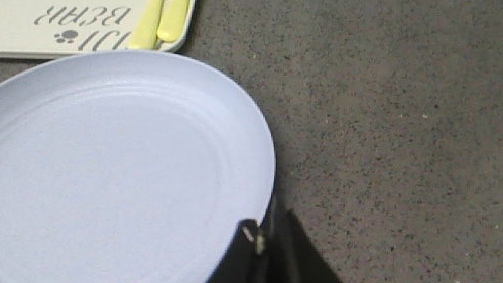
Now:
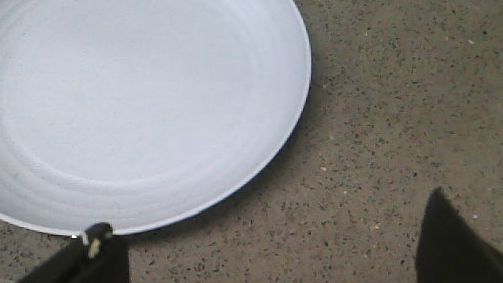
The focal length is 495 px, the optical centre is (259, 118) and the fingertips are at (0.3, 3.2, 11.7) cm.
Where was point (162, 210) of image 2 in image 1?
out of view
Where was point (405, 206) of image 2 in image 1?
[387, 282]
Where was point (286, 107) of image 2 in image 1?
[256, 199]
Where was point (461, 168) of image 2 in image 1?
[435, 236]
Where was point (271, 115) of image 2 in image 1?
[242, 208]
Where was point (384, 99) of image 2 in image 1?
[351, 178]
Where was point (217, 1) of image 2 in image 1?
[183, 109]
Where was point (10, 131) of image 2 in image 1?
out of view
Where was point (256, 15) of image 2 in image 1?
[221, 117]
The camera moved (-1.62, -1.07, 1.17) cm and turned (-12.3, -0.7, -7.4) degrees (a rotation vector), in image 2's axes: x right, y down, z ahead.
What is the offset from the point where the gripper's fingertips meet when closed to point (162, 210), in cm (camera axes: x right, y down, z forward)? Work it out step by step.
In image 1: out of view, so can't triangulate
Estimated depth ≈ 26.3 cm
Right of the camera = (x - centre x) · depth / focal length = (162 - 259) · 26.3 / 495 = -5.2 cm
Down from the camera = (y - centre y) · depth / focal length = (210 - 118) · 26.3 / 495 = 4.9 cm
Offset = (right, down, depth) - fingertips = (-5.2, 4.9, 26.3) - (0.3, 3.2, 11.7) = (-5.5, 1.7, 14.6) cm
Between the fingers? no
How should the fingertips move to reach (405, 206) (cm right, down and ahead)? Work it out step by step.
In image 1: (387, 282)
Lens distortion: small
Corrected for the turn = (387, 282) rotated by (12.3, 0.7, 7.4) degrees = (373, 185)
Disparity in x = 373 - 405 = -32 px
Pixels from centre = 373 - 259 = 114 px
Depth = (focal length · move right - pixels from centre · move ahead) / disparity = (495 · (-1.62) - 114 · 1.17) / (-32) = (-801.9 - 133.38) / (-32) = -935.28 / (-32) = 29.2 cm
Right of the camera = (x - centre x) · depth / focal length = (405 - 259) · 29.2 / 495 = 8.6 cm
Down from the camera = (y - centre y) · depth / focal length = (206 - 118) · 29.2 / 495 = 5.2 cm
Offset = (right, down, depth) - fingertips = (8.6, 5.2, 29.2) - (0.3, 3.2, 11.7) = (8.3, 2.0, 17.5) cm
Between the fingers? no
